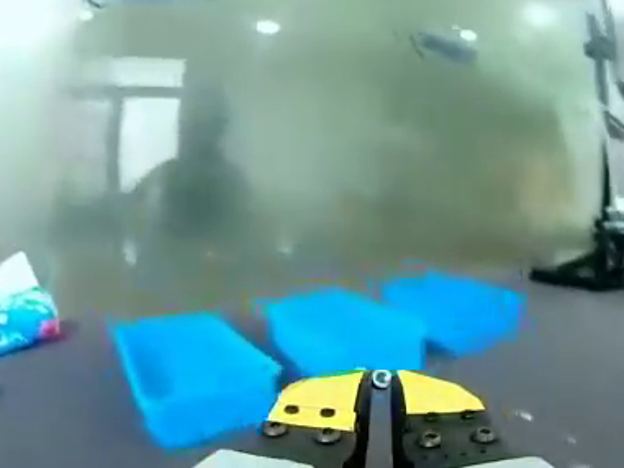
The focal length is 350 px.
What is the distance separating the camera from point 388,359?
12.45 inches

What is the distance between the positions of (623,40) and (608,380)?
2.219 ft

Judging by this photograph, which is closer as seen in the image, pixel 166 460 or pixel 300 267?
pixel 166 460

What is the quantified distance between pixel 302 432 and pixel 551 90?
1210mm

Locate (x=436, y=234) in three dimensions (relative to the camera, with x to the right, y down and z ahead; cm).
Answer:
(26.4, 0.2, 70.7)

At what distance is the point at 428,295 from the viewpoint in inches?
18.89

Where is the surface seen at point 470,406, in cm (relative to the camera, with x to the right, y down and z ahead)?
(3.9, 4.5, 7.5)

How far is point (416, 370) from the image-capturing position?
1.106ft

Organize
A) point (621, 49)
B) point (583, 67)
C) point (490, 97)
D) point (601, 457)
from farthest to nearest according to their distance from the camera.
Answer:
point (583, 67), point (490, 97), point (621, 49), point (601, 457)

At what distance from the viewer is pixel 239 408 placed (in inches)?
9.77

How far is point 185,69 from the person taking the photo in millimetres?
468

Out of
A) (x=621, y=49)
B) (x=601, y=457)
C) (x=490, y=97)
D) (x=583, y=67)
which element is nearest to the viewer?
(x=601, y=457)

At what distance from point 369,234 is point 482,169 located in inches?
13.90

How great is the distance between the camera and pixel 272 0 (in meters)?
0.50

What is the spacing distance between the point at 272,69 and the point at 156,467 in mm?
546

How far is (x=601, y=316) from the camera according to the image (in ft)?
1.25

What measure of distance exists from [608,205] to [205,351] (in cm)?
84.1

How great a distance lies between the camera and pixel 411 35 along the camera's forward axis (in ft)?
2.04

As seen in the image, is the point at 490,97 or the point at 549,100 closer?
the point at 490,97

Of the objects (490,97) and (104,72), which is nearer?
(104,72)

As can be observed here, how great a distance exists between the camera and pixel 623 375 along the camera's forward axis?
230 millimetres

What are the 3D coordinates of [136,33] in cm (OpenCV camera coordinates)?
(-28.9, -29.7, 42.3)

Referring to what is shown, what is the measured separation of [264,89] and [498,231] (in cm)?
66.2
